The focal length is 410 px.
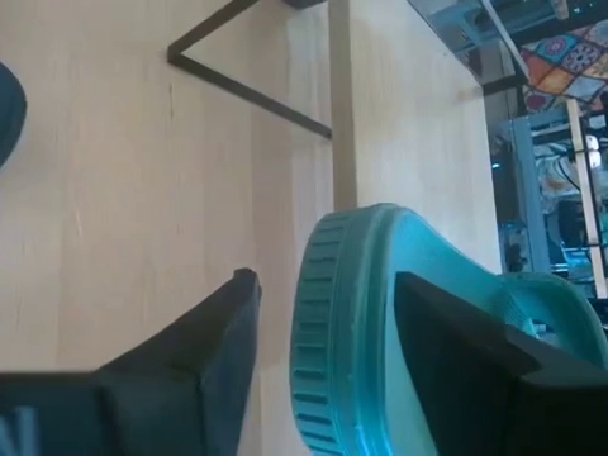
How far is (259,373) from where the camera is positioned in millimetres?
312

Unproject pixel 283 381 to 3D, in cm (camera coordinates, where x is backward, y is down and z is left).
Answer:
(-33.1, 12.3, 1.7)

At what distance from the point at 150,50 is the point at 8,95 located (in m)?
0.114

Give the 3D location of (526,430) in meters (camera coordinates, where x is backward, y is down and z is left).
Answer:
(-0.058, 0.028, -0.031)

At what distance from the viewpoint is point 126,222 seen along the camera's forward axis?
24.5cm

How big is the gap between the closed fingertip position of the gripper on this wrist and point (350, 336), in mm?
11

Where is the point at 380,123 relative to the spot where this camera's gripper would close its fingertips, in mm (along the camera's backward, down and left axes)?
(-89, -68, -29)

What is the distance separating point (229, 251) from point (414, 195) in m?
0.145

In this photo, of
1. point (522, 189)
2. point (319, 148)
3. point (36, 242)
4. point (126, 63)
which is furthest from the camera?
point (522, 189)

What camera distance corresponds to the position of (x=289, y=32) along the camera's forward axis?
394mm

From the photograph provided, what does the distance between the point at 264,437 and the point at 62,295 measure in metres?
0.183

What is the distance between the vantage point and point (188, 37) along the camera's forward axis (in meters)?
0.299

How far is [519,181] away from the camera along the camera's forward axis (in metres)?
2.819

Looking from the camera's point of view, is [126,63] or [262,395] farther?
[262,395]

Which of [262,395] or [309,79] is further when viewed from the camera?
[309,79]

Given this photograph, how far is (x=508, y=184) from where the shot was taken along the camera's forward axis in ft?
9.226

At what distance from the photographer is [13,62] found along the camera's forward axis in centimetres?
20.8

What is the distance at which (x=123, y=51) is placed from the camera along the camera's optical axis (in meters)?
0.258

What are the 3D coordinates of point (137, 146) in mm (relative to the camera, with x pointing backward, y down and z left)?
(-257, -52, 105)

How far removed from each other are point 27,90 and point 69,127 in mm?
26

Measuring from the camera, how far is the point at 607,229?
2.840 metres

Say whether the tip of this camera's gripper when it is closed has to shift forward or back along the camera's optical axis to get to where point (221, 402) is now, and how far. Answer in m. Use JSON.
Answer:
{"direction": "back", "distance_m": 0.040}

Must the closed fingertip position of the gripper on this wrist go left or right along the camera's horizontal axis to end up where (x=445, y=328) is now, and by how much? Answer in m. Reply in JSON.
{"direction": "right", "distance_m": 0.019}

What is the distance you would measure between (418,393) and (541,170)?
3337 millimetres

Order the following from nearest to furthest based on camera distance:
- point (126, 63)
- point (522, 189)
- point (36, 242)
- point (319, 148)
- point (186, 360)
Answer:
1. point (186, 360)
2. point (36, 242)
3. point (126, 63)
4. point (319, 148)
5. point (522, 189)

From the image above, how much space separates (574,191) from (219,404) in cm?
332.4

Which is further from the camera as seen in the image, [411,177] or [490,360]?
[411,177]
